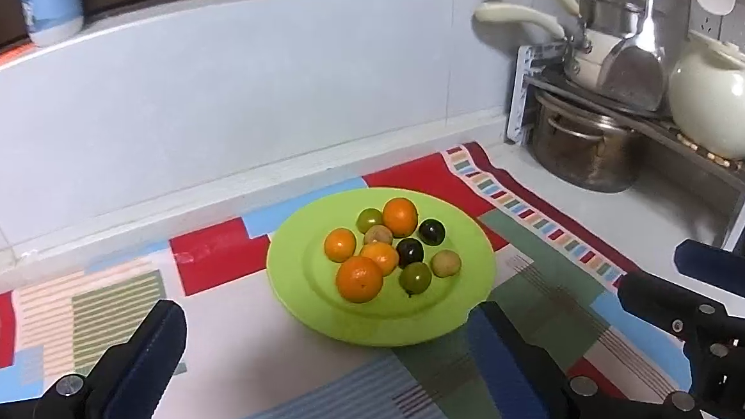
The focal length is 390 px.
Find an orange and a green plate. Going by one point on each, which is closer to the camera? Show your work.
Orange: at (357, 279), depth ≈ 32.3 cm
Green plate: at (300, 271), depth ≈ 36.2 cm
Comparison: 32.3 < 36.2
Closer: orange
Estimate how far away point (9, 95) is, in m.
0.268
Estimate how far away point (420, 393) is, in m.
0.262
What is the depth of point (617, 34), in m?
0.376
